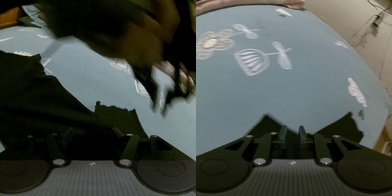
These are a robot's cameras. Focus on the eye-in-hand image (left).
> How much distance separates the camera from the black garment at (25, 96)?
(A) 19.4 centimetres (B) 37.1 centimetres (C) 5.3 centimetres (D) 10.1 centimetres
(A) 19.4 centimetres
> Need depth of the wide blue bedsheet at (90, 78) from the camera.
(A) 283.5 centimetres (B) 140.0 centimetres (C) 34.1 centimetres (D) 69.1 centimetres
(C) 34.1 centimetres
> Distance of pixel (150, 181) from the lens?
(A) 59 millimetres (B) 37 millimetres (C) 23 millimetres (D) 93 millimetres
(B) 37 millimetres
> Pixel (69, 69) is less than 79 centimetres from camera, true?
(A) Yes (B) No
(A) Yes
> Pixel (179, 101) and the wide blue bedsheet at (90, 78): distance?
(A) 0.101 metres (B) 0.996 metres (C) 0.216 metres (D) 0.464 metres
(D) 0.464 metres
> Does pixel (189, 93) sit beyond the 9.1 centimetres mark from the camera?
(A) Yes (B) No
(A) Yes
